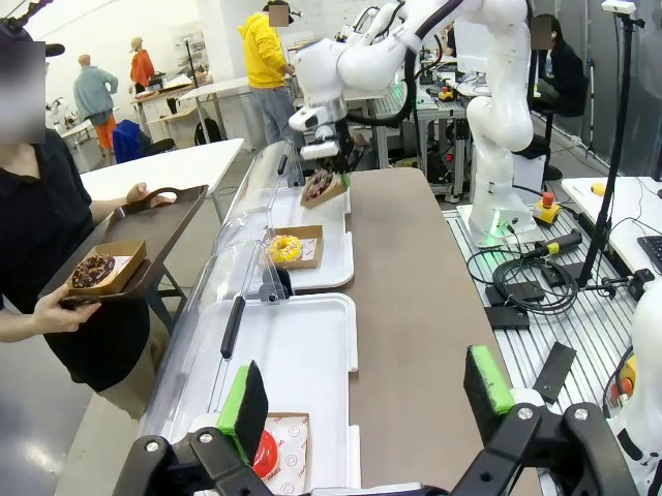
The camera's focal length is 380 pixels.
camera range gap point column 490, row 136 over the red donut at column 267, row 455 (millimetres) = 447
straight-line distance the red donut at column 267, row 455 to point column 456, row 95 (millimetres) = 2665
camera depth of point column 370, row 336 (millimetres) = 647
